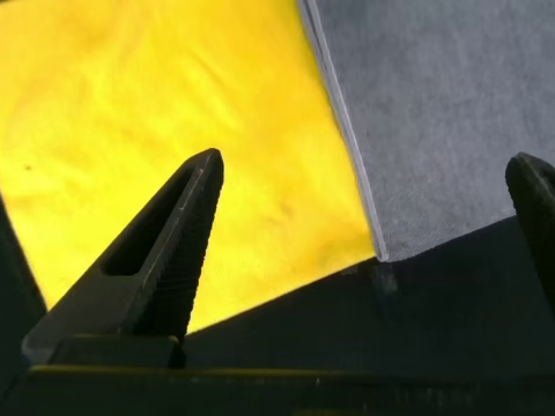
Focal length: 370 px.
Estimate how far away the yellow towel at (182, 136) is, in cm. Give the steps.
True span ≈ 24.9 cm
Endpoints: (3, 198), (322, 88)
Span in the image = sqrt((322 - 3)^2 + (198 - 88)^2) = 337 px
Depth = focal length * true span / span in the image = 370 * 24.9 / 337 = 27.3 cm
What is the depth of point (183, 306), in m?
0.096
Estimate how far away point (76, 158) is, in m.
0.275
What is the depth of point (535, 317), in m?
0.342
